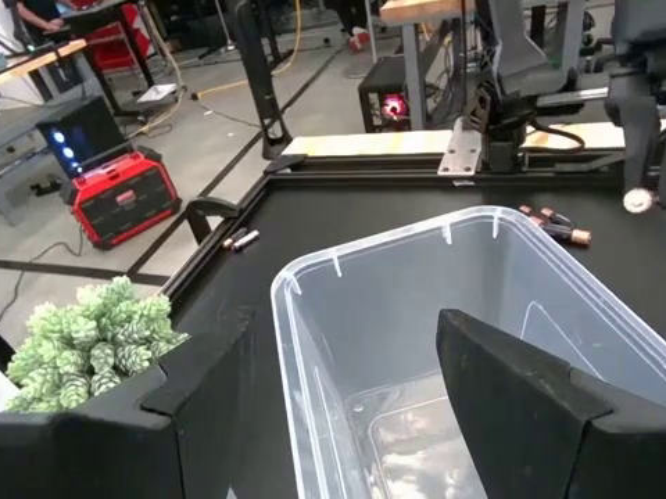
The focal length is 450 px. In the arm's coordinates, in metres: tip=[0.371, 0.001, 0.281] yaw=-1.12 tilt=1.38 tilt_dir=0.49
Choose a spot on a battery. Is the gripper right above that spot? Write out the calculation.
Battery: pixel (637, 201)
Spot straight below the gripper: below the picture
Error right in the picture ≈ 0.208 m
Error up in the picture ≈ 0.210 m
Picture right, in the arm's axes = (cos(yaw), sin(yaw)) = (cos(-1.12), sin(-1.12)) = (0.436, -0.900)
Picture up, in the arm's axes = (-sin(yaw), cos(yaw)) = (0.900, 0.436)
Move = error right * picture right + error up * picture up = 0.208 * (0.436, -0.900) + 0.210 * (0.900, 0.436) = (0.280, -0.096) m
Goal = tip + move = (0.371, 0.001) + (0.280, -0.096) = (0.651, -0.095) m
Distance to move = sqrt(0.280^2 + (-0.096)^2) = 0.296 m
Lined up (within 0.02 m)? 0.296 >= 0.02, so no
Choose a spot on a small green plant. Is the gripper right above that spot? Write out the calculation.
Small green plant: pixel (88, 345)
Spot straight below the gripper: below the picture
Error right in the picture ≈ -0.222 m
Error up in the picture ≈ 0.188 m
Picture right, in the arm's axes = (cos(yaw), sin(yaw)) = (cos(-1.12), sin(-1.12)) = (0.436, -0.900)
Picture up, in the arm's axes = (-sin(yaw), cos(yaw)) = (0.900, 0.436)
Move = error right * picture right + error up * picture up = -0.222 * (0.436, -0.900) + 0.188 * (0.900, 0.436) = (0.072, 0.282) m
Goal = tip + move = (0.371, 0.001) + (0.072, 0.282) = (0.443, 0.283) m
Distance to move = sqrt(0.072^2 + 0.282^2) = 0.291 m
Lined up (within 0.02 m)? 0.291 >= 0.02, so no
